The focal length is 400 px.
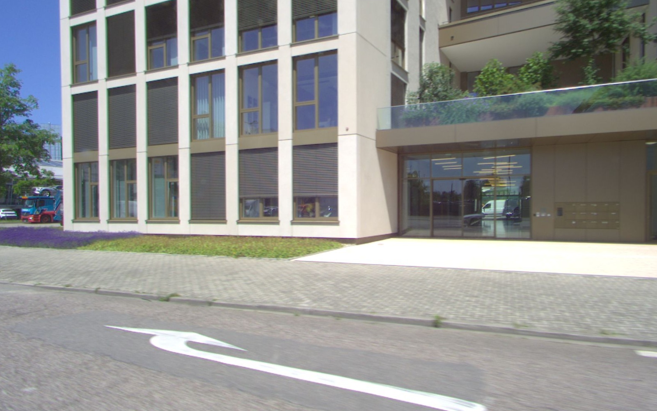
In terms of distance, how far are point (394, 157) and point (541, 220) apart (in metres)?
6.70

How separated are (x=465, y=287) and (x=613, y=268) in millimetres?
4727

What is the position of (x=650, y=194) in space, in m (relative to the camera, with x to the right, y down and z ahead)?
(12.30, -0.42, 15.19)

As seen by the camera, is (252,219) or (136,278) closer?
(136,278)

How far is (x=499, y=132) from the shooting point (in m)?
15.1

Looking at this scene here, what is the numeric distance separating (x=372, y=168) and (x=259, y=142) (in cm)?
491

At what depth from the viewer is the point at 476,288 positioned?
302 inches

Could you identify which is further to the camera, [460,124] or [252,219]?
[252,219]

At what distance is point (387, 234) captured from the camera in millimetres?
18242

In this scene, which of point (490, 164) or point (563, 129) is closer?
point (563, 129)

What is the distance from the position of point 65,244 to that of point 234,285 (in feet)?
37.3

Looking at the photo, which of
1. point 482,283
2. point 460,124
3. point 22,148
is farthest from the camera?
point 22,148

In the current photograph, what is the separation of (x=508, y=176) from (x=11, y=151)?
3305cm

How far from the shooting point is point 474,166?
17814mm

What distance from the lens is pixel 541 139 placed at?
1657 cm

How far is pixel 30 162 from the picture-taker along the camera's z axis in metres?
29.4

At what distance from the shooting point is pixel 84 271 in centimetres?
1051

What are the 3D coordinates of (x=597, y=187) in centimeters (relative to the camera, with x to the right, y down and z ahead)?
(1065, -69, 1576)

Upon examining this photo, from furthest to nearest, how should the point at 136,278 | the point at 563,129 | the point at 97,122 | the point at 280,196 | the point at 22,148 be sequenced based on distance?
the point at 22,148 > the point at 97,122 > the point at 280,196 > the point at 563,129 > the point at 136,278

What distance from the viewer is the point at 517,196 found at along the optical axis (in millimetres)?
17127

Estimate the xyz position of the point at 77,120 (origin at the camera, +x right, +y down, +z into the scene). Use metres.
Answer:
(-13.67, -4.41, 22.28)

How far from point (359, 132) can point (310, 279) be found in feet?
26.8

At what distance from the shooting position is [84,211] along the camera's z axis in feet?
75.0
